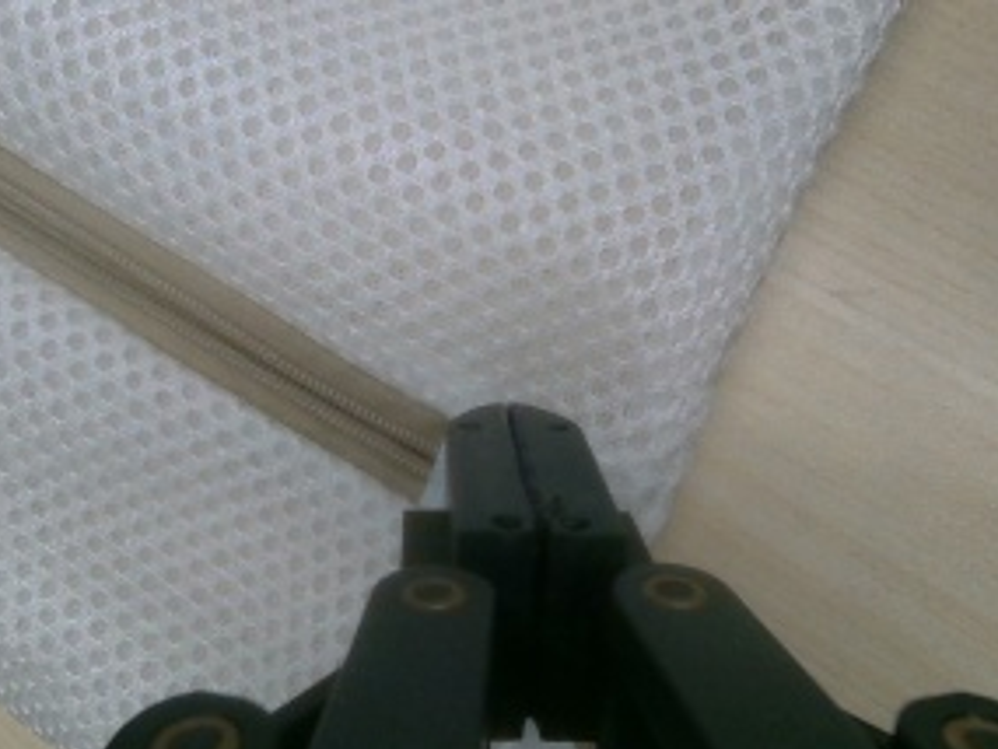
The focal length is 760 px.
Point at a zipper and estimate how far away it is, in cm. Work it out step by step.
Pixel: (204, 323)
Edge pixels: (42, 272), (86, 200)
Size in pixels = √((86 − 42)² + (272 − 200)²) = 84 px
Real size ≈ 1.4 cm
Depth = focal length × real size ÷ size in pixels = 760 × 1.4 ÷ 84 = 12.7 cm
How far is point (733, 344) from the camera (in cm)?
10.5
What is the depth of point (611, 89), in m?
0.11
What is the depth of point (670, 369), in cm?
10.4
